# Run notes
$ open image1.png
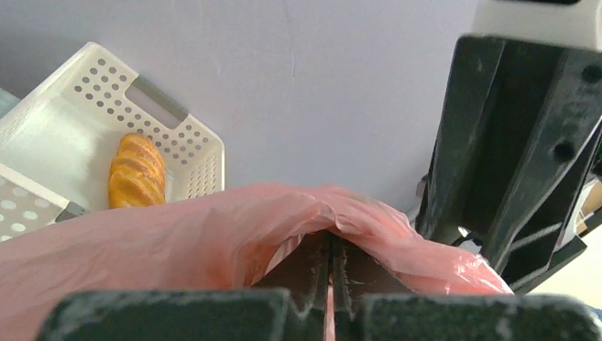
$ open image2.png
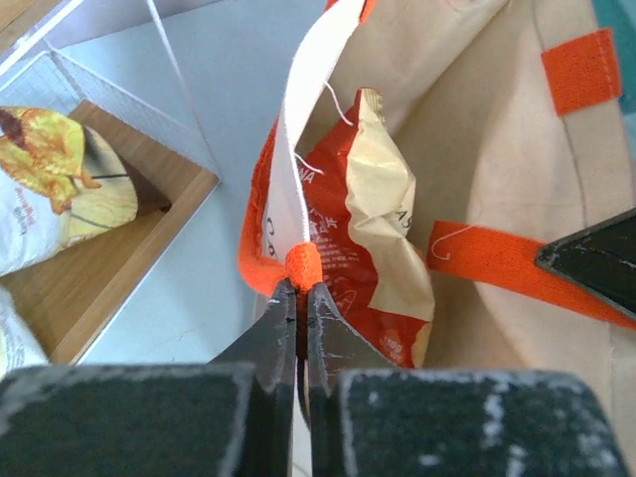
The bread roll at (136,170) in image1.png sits 47.8 cm from the camera.
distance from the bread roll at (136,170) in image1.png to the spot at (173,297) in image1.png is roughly 47.7 cm
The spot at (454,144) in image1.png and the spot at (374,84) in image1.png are 46.0 cm apart.
